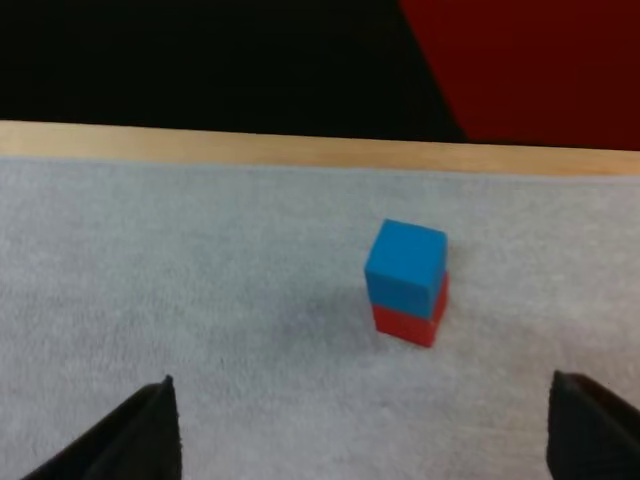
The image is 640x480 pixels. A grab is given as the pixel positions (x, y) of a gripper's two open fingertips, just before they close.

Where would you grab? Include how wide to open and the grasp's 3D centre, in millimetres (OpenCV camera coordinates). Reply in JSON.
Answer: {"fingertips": [[360, 267], [458, 290]], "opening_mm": 63, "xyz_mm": [50, 18, 377]}

